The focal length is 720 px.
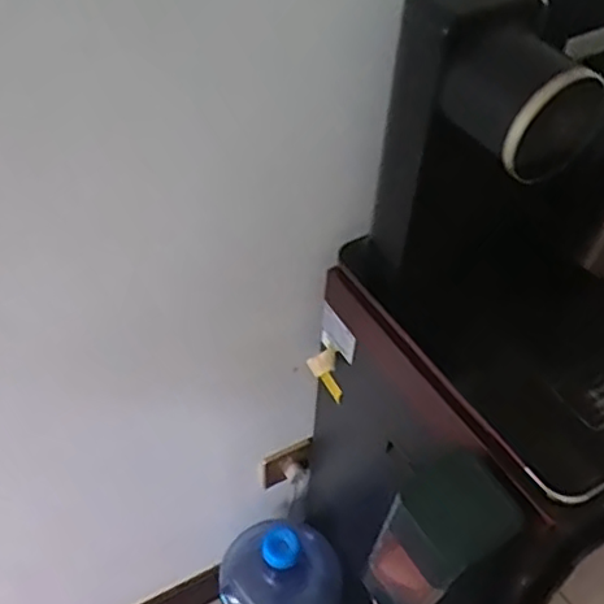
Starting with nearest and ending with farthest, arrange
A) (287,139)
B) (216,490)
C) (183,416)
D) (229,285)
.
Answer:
1. (287,139)
2. (229,285)
3. (183,416)
4. (216,490)

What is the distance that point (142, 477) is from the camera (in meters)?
1.03

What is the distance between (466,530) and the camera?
0.65 m

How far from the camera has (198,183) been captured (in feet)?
2.51

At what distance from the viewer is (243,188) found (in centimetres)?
82.3

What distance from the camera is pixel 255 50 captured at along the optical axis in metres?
0.70

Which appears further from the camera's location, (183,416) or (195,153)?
(183,416)

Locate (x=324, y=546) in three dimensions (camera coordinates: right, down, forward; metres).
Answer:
(0.037, 0.405, 1.190)

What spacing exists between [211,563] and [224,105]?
2.816 feet

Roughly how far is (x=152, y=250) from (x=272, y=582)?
61.5 centimetres

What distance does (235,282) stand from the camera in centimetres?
91.6

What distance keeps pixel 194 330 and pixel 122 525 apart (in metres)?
0.36

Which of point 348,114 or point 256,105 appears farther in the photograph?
point 348,114

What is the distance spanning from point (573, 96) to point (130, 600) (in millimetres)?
1058

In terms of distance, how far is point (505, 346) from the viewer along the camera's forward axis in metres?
0.94

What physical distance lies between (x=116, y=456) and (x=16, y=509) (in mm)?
145

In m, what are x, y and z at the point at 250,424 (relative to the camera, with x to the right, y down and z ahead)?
(-0.078, 0.182, 1.072)

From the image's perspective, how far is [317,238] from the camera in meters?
0.95

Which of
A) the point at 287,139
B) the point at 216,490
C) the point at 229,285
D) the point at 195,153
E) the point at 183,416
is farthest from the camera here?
the point at 216,490

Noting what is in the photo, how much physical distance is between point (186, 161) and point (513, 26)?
1.063 feet

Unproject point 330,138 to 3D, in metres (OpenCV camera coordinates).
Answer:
(0.034, -0.195, 0.870)

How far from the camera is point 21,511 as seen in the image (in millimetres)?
947

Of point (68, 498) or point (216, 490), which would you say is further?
point (216, 490)
